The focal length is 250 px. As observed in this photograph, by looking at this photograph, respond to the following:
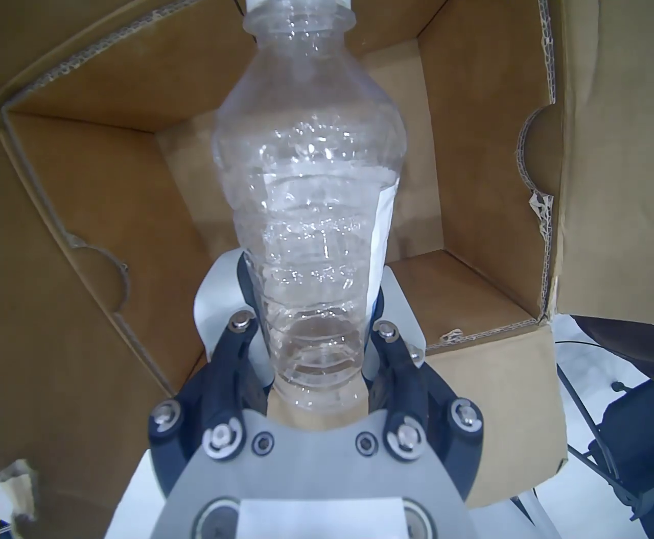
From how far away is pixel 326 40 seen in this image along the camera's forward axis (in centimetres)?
7.3

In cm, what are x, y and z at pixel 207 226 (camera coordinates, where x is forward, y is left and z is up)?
(29.2, 13.3, 5.6)

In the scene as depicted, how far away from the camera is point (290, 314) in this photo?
3.97 inches

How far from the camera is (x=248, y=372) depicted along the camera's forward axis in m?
0.087

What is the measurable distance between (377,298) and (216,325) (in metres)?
0.073

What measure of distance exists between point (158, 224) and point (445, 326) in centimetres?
27.6

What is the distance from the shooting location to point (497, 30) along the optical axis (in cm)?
13.3

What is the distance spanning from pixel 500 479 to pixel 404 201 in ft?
0.851

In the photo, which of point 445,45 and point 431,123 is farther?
point 431,123

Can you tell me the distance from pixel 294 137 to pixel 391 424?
8.3 cm

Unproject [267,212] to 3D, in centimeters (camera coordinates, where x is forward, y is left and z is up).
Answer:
(8.3, 1.7, 2.0)

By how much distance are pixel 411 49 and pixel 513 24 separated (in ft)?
0.426

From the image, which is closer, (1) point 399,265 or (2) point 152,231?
(2) point 152,231

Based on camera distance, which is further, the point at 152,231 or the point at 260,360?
the point at 152,231

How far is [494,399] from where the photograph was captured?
16.0cm

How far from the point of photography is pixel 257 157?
0.075m

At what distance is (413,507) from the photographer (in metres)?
0.048

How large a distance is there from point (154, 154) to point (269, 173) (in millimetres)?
251

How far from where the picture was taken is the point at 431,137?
0.816 ft

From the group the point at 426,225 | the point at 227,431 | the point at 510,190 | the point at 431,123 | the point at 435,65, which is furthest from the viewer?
the point at 426,225

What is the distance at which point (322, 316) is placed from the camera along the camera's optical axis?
101 mm

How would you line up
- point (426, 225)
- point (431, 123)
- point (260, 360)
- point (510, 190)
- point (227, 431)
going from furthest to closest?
1. point (426, 225)
2. point (431, 123)
3. point (510, 190)
4. point (260, 360)
5. point (227, 431)

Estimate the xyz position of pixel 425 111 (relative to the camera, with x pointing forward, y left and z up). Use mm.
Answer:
(240, -109, 164)
